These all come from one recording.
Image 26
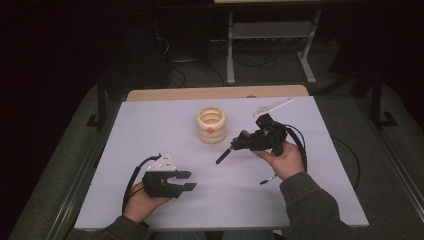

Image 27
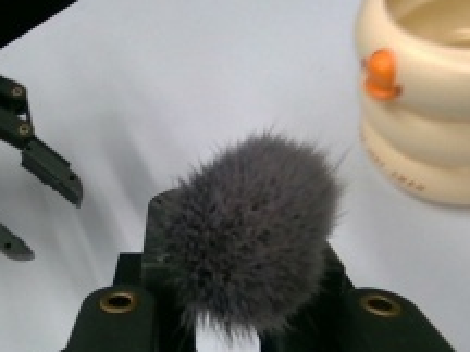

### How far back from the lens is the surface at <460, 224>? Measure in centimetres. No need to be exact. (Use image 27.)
Around 26 centimeters.

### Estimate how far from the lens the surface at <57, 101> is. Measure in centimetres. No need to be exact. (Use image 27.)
That's 41 centimeters.

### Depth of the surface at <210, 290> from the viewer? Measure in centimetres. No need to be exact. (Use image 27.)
7 centimeters from the camera.

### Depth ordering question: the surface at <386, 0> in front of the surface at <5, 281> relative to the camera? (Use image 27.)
Yep

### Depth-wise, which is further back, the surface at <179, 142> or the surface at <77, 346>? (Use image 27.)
The surface at <179, 142>, it's more distant.

